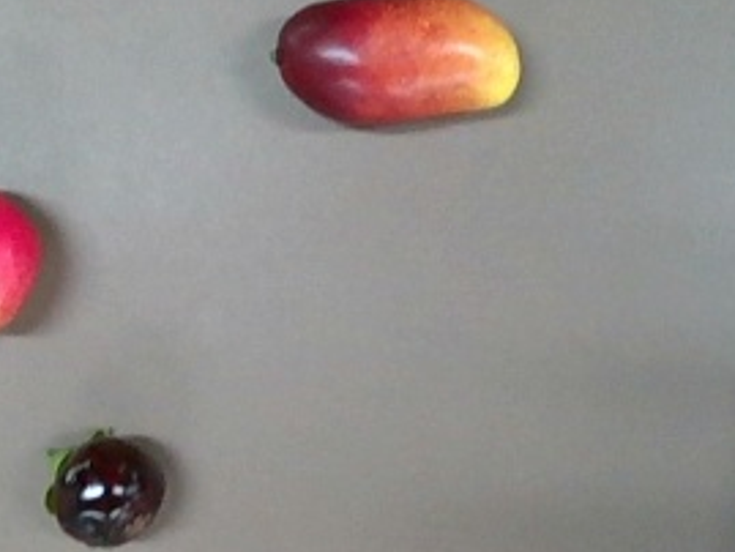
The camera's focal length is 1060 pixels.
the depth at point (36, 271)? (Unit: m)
0.56 metres.
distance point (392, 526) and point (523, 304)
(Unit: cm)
14 centimetres.
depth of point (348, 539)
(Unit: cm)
59 centimetres.
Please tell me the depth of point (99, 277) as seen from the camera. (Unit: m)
0.59 metres.
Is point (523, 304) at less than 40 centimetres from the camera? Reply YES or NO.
NO.
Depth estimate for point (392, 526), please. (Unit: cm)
59 centimetres.
